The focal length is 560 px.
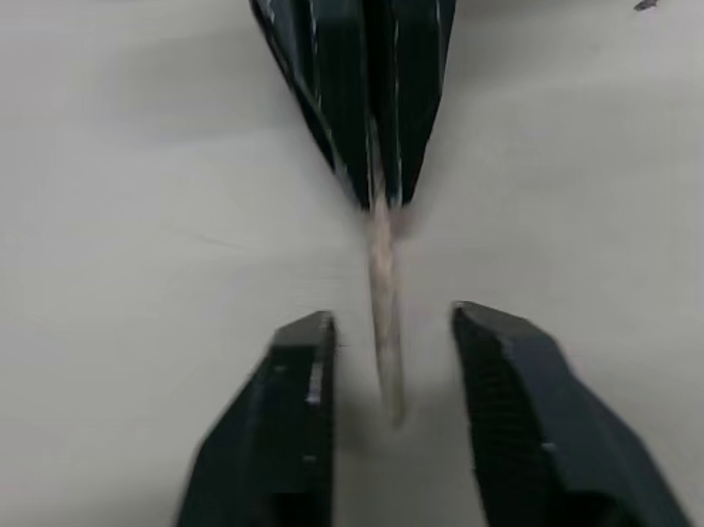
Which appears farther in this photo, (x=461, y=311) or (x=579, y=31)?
(x=579, y=31)

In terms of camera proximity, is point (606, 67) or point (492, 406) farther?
point (606, 67)

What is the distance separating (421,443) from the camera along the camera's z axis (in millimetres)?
90

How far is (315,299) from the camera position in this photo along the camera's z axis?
0.102 meters

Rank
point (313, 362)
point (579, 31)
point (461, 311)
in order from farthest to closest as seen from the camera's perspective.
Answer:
point (579, 31) → point (461, 311) → point (313, 362)

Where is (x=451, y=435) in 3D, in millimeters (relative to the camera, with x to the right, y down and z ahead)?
(16, 28, 90)

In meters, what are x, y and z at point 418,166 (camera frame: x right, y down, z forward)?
(0.011, -0.016, 0.096)

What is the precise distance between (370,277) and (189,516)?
5.5 cm

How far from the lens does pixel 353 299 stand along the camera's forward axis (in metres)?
0.102

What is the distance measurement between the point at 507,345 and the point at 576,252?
4.0cm

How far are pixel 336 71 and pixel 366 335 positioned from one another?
0.145ft

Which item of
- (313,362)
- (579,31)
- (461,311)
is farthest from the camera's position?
(579,31)

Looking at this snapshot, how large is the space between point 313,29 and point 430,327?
0.053 meters

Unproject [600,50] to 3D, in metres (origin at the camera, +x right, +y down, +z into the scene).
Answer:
(0.054, -0.046, 0.122)

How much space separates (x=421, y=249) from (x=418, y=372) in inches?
0.92

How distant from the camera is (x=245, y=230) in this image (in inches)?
4.24

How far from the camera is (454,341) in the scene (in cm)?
9.8

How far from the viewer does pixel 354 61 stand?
8.7 centimetres

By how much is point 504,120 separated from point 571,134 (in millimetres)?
14

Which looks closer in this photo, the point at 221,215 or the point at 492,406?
the point at 492,406

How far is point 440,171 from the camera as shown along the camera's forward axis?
11.1 centimetres

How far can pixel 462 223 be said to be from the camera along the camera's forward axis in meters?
0.107

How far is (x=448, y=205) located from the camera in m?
0.108
